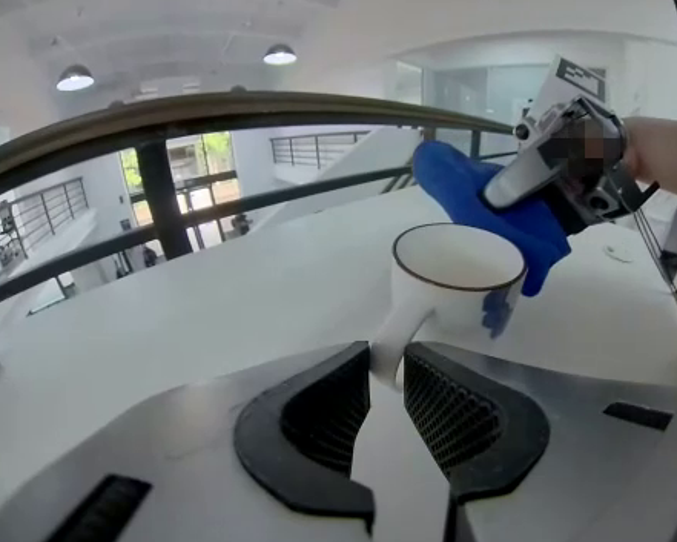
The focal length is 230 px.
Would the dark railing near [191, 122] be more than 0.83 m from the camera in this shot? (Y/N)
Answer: N
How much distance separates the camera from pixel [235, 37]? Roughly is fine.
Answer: 3.1 m
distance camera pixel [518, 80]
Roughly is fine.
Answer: 2.4 m
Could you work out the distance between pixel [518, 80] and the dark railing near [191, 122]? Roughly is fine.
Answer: 4.9 m
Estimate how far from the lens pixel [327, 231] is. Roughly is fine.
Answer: 0.4 m
